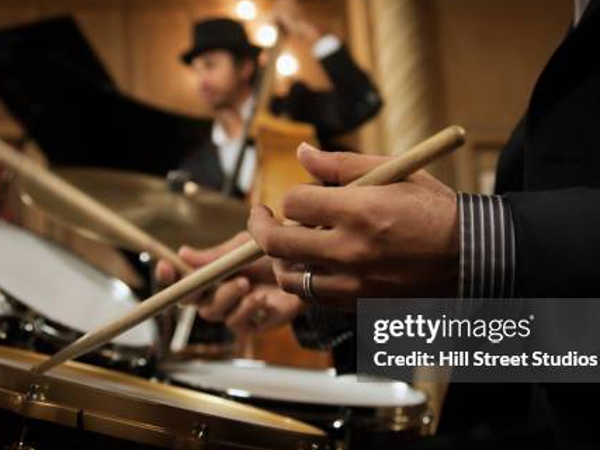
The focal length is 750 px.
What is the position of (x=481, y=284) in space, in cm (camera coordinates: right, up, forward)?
(12, -4, 50)

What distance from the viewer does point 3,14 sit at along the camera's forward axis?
156 inches

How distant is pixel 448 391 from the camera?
0.68m

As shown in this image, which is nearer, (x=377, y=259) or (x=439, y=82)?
(x=377, y=259)

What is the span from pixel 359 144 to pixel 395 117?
2.61 ft

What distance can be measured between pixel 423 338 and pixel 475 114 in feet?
9.83

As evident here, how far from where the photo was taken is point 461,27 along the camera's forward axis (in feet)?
11.4

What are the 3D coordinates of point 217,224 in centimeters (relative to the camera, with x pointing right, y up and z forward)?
(-21, 0, 188)

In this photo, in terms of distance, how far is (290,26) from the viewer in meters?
2.96

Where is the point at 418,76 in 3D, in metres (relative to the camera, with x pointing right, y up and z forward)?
(0.50, 0.63, 3.21)

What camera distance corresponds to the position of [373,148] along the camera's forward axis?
12.4 feet

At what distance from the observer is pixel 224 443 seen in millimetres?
631

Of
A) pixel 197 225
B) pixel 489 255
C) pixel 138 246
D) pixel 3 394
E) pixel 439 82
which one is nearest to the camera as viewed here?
pixel 489 255

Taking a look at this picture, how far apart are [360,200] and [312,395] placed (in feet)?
1.73

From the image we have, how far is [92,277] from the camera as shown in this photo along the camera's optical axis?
1412mm

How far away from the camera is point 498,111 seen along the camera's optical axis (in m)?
3.49

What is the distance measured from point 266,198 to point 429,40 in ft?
4.66

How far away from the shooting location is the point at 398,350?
61 centimetres

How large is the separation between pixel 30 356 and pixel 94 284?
0.52 metres

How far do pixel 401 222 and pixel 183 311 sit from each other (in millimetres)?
1615

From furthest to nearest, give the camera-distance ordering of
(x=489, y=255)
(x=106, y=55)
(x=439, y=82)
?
(x=106, y=55), (x=439, y=82), (x=489, y=255)

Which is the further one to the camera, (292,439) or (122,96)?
(122,96)

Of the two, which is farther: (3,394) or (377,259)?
(3,394)
